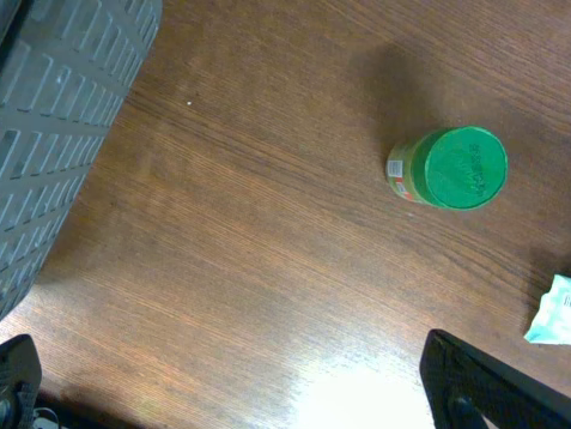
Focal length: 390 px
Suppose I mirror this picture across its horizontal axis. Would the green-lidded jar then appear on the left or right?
Right
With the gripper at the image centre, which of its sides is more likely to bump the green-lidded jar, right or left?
Right
